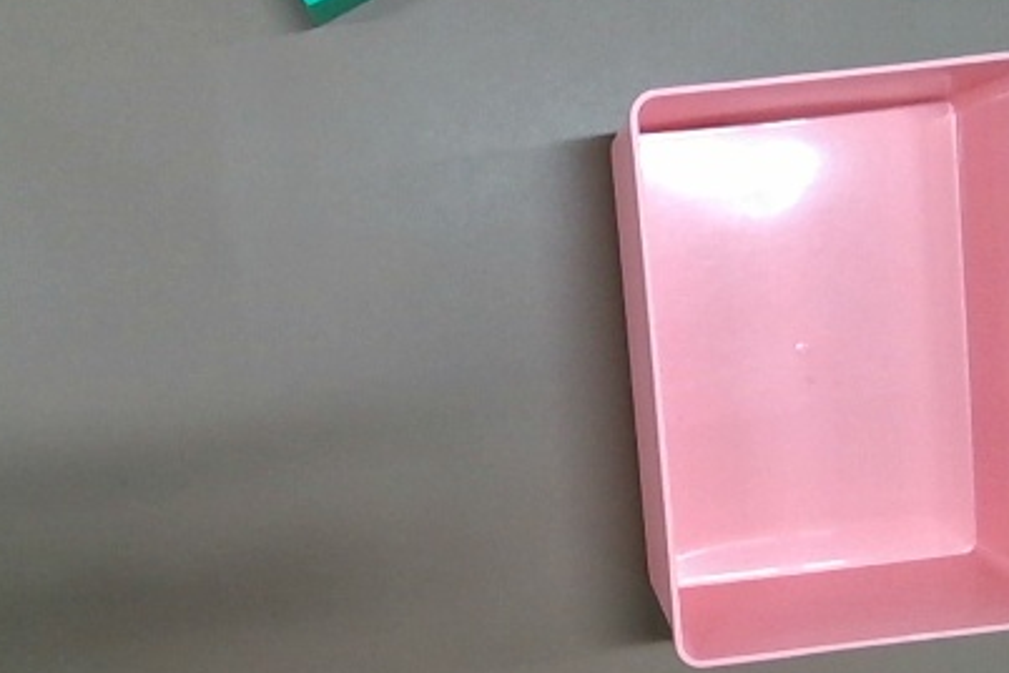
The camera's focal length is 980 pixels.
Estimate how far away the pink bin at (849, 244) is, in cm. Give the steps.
True span ≈ 32.5 cm
Opposite edges: (839, 74), (890, 642)
Apparent span = √((890 − 839)² + (642 − 74)²) = 570 px
Depth = focal length × true span / apparent span = 980 × 32.5 / 570 = 55.9 cm
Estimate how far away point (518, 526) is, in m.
0.64
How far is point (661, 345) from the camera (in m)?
0.63
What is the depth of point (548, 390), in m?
0.63
